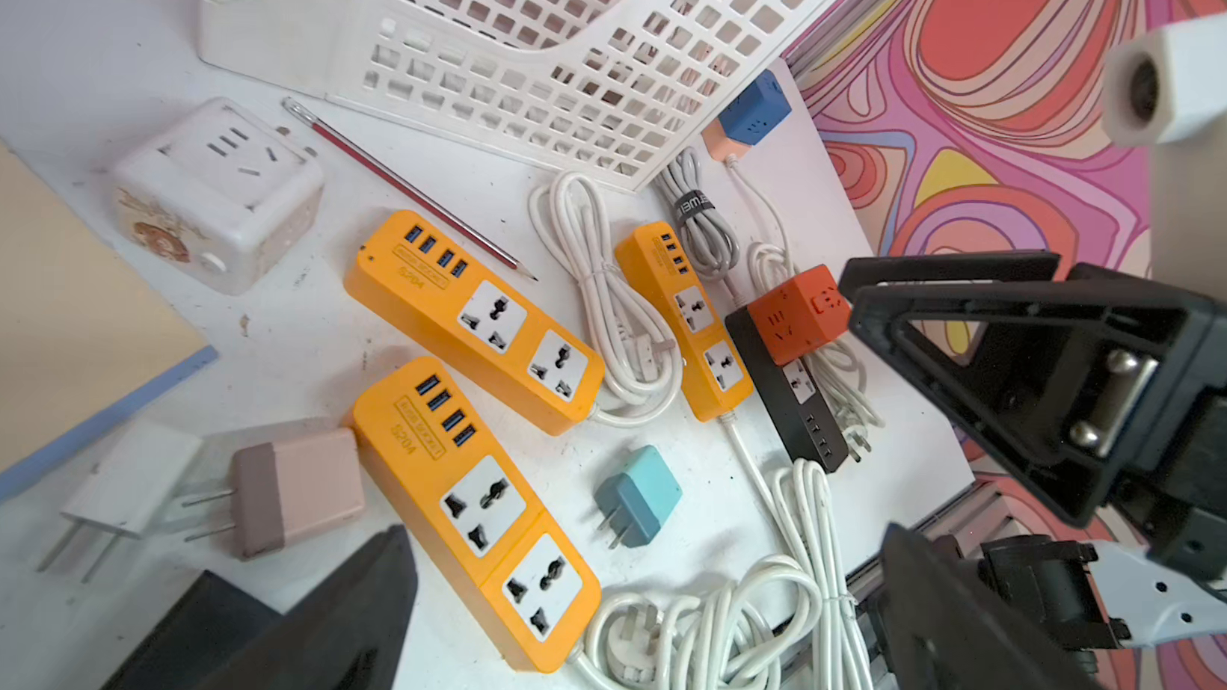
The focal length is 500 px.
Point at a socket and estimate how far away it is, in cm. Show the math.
Pixel: (417, 279)
Opposite edges: (367, 241), (594, 405)
Apparent span = √((594 − 367)² + (405 − 241)²) = 280 px
Actual span ≈ 15.9 cm
Depth = focal length × actual span ÷ apparent span = 500 × 15.9 ÷ 280 = 28.4 cm
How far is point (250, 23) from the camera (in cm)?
27.5
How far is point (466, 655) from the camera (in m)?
0.247
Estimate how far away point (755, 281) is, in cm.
54.5
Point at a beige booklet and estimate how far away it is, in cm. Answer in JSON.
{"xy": [53, 345], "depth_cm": 20.5}
